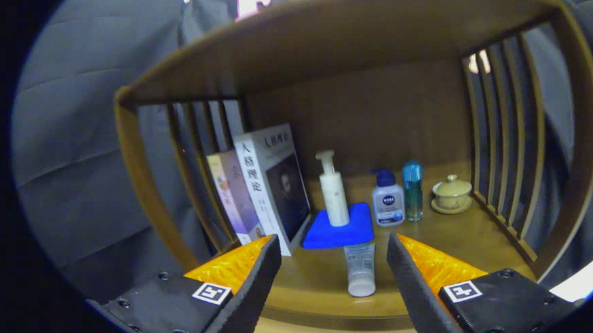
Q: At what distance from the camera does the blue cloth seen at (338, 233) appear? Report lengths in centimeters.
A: About 40.0 cm.
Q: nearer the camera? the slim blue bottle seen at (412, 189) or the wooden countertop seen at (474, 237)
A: The wooden countertop.
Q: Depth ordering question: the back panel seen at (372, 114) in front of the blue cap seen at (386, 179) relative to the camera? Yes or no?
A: No.
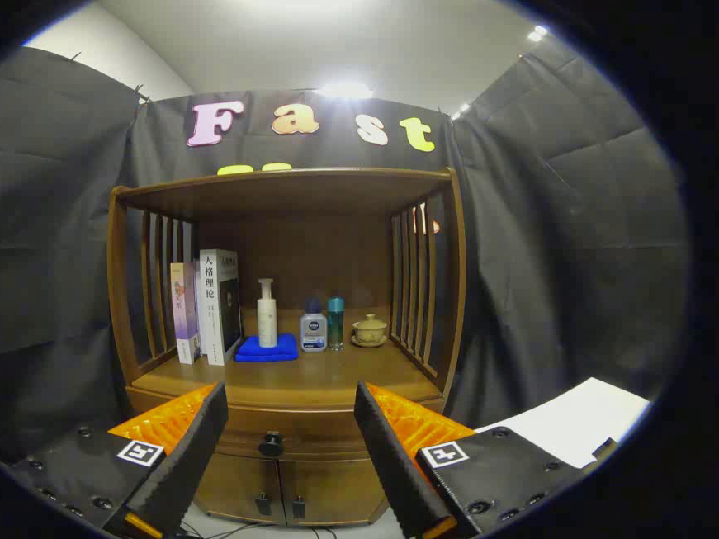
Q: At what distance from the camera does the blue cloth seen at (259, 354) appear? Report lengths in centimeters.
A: About 51.0 cm.
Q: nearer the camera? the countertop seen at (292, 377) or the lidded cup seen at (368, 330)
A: The countertop.
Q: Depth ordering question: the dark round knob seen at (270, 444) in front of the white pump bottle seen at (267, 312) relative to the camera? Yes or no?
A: Yes.
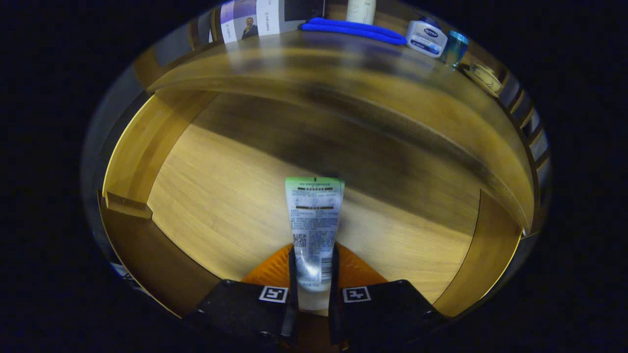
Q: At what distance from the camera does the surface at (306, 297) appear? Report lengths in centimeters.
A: About 12.2 cm.
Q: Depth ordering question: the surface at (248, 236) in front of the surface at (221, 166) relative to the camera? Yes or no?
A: Yes.
